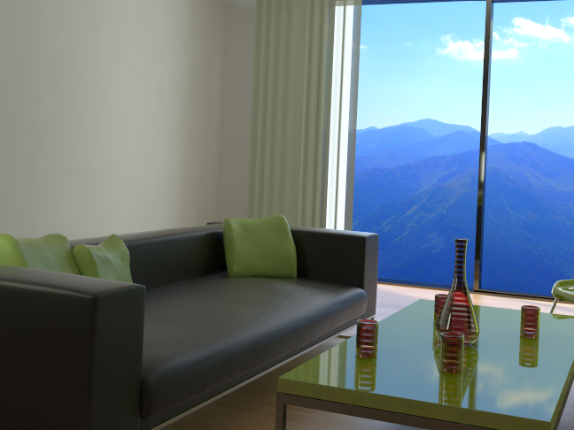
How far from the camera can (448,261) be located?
12.5m

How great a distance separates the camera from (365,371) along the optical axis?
101 inches

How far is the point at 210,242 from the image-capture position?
14.1 ft

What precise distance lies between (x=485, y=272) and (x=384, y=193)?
2.01 meters

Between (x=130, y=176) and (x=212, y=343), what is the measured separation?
3.46 m

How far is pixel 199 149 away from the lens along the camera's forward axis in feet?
22.9

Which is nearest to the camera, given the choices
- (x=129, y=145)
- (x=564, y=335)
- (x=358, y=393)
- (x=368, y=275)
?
(x=358, y=393)

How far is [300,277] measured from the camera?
438 centimetres

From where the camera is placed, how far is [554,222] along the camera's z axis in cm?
1201

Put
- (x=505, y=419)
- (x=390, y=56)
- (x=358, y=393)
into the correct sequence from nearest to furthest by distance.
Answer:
1. (x=505, y=419)
2. (x=358, y=393)
3. (x=390, y=56)

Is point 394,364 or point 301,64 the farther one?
point 301,64

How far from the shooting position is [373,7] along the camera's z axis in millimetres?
12325

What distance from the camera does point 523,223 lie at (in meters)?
12.2

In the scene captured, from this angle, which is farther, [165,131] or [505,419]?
[165,131]

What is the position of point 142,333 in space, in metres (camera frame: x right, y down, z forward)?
(-0.44, 0.36, 2.43)

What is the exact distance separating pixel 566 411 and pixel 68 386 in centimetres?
214

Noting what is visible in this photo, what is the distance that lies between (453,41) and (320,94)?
6.32 m

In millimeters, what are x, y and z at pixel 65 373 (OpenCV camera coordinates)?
(-621, 444, 2249)

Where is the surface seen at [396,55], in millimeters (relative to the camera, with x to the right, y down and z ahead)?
(1752, -2560, 12415)

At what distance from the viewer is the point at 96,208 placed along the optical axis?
575 cm

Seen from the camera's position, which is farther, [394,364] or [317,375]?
[394,364]

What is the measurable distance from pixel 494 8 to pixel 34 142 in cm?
900

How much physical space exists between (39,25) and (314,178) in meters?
2.71
